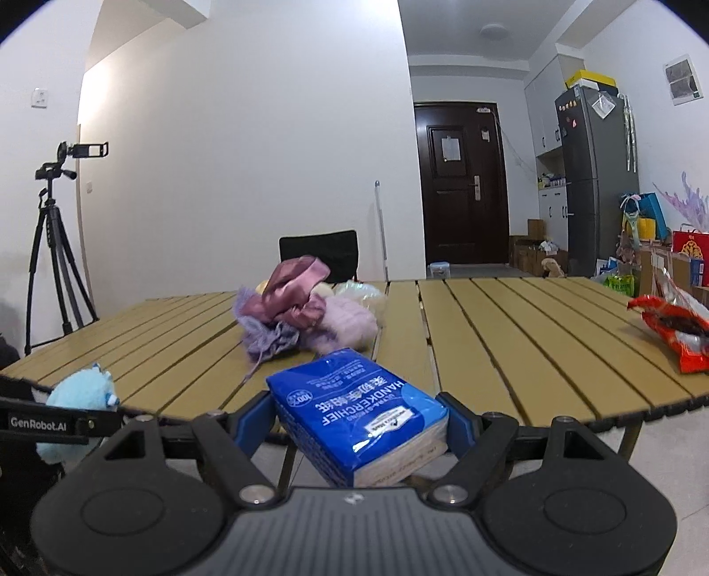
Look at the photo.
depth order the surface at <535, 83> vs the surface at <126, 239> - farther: surface at <535, 83>
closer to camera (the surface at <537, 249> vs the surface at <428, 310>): surface at <428, 310>
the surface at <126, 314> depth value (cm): 69
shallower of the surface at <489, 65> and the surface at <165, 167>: surface at <165, 167>
